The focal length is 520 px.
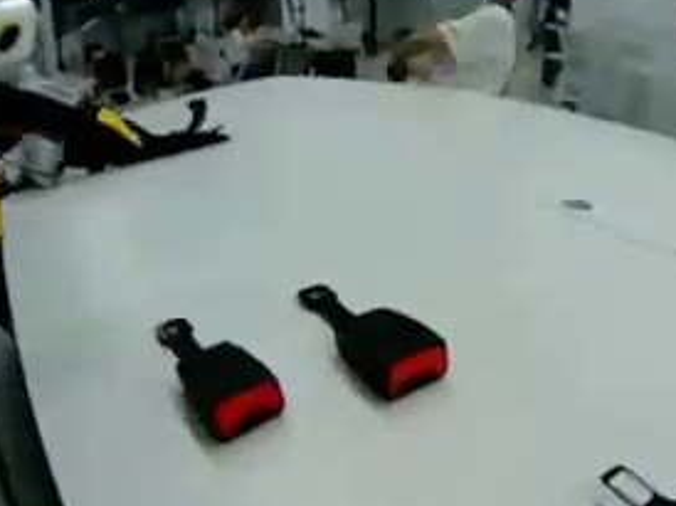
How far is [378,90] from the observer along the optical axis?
4.985 ft

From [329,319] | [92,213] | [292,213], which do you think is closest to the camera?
[329,319]

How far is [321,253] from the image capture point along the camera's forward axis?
20.60 inches

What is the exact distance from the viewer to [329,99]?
4.651 ft

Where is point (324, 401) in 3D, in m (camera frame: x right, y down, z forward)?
(-0.010, 0.095, 0.325)

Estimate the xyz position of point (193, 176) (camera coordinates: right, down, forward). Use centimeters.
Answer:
(-23.4, -12.7, 81.6)

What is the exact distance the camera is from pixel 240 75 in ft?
15.676

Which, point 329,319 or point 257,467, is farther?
point 329,319

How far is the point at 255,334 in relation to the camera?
0.401m

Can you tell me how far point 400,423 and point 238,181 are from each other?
545mm

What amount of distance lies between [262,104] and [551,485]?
133.2 cm

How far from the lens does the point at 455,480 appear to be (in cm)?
25.8

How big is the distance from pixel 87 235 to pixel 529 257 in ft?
1.778

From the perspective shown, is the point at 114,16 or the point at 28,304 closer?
the point at 28,304

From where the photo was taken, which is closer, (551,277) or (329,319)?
(329,319)

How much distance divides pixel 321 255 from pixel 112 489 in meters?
0.312

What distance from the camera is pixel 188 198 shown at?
719 mm

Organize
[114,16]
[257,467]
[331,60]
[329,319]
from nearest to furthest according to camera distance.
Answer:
[257,467]
[329,319]
[331,60]
[114,16]

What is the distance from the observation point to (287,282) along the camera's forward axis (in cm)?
47.1

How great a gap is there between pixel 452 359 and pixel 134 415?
226 mm

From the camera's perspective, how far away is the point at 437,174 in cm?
73.8

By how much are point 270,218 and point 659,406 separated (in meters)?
0.466

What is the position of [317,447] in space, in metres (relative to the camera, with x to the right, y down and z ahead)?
(-0.014, 0.113, 0.289)
